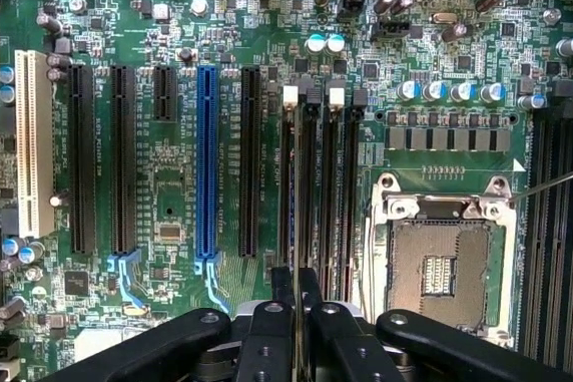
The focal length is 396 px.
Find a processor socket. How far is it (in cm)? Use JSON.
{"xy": [439, 264], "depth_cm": 19.7}
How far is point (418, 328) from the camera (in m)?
0.100
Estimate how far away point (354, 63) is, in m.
0.191
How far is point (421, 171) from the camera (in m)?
0.194
